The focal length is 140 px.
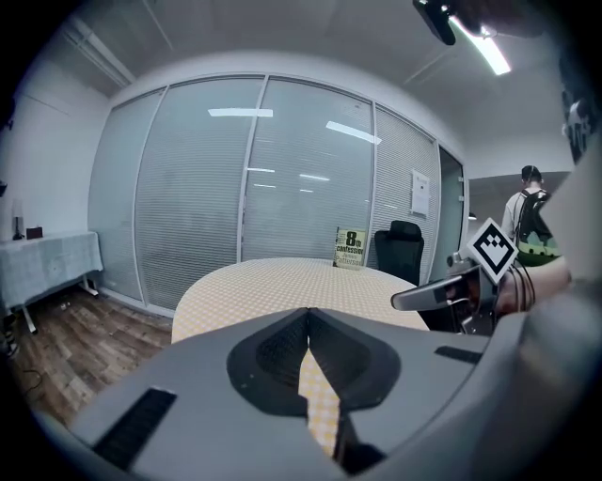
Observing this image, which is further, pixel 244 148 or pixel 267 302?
pixel 244 148

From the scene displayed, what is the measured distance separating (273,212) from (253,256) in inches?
14.60

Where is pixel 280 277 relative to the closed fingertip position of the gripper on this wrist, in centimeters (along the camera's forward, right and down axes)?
(51.8, -11.3, 12.2)

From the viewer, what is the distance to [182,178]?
2.888 ft

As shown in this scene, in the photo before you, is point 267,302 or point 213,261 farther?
point 213,261

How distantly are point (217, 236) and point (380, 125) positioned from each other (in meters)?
1.849

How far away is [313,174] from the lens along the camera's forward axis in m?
1.074

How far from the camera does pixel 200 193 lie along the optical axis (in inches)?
36.61

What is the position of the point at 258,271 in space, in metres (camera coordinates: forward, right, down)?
(0.666, -0.223, 0.161)

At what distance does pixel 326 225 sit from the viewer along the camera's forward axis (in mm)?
1146

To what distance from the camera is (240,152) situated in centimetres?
94.6

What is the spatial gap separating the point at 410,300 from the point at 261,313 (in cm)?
35.2

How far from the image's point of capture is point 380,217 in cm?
122.9

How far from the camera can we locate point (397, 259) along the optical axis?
1.132m

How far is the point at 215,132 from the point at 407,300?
57.73 inches

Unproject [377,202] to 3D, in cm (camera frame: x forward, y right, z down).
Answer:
(120.4, 68.1, -34.1)

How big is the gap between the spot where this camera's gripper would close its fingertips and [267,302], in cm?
35.6

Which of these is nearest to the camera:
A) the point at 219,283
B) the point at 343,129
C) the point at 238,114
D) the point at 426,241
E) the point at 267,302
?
the point at 267,302

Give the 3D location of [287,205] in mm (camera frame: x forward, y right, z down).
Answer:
(1070, -127, -263)

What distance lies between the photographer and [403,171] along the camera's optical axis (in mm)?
1224

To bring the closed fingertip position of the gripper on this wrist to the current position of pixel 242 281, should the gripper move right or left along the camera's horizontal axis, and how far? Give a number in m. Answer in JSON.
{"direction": "left", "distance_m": 0.258}

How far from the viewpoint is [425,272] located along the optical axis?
1466 millimetres

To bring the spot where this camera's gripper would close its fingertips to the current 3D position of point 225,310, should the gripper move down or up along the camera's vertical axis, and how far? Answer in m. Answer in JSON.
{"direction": "down", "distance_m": 0.145}

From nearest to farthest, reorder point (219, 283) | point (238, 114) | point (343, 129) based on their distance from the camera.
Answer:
point (219, 283), point (238, 114), point (343, 129)

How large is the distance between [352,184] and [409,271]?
0.950m

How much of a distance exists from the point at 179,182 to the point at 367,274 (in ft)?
4.981

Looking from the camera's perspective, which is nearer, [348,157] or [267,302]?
[267,302]
